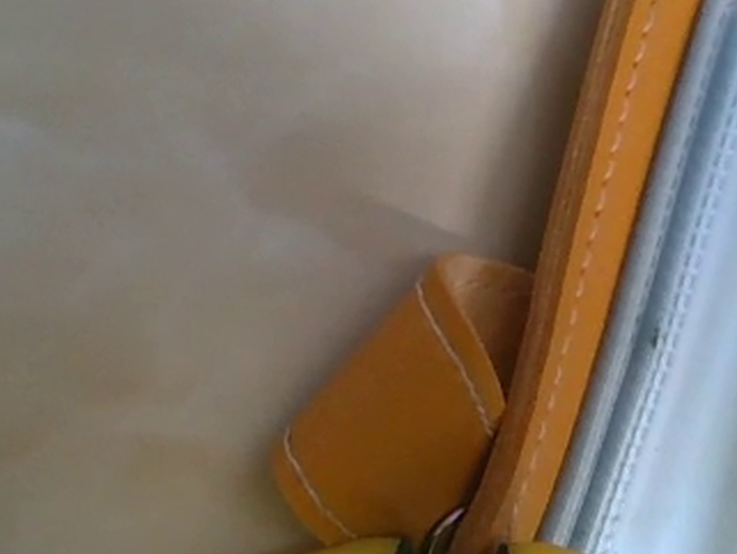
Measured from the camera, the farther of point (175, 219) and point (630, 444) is point (630, 444).
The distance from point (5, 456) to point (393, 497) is 1.3 in.
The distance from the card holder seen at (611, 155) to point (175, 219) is 1.6 in.
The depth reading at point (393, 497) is 3.4 in.
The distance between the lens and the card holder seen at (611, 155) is 3.4 in.
